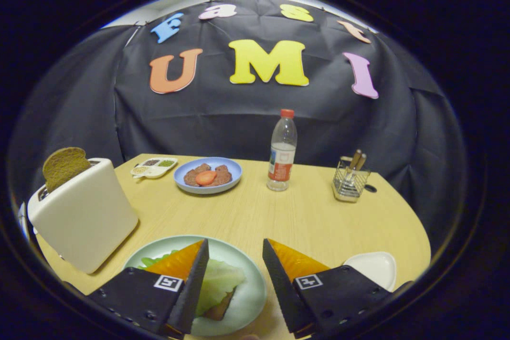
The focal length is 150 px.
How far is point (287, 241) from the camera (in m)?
0.24
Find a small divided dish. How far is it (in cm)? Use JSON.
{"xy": [154, 166], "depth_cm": 54.7}
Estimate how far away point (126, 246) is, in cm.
20.9
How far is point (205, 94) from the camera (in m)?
0.63
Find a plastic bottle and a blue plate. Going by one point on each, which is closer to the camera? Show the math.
Plastic bottle: pixel (283, 142), depth ≈ 34.5 cm
Blue plate: pixel (214, 161), depth ≈ 55.2 cm
Depths: 34.5 < 55.2
Answer: plastic bottle
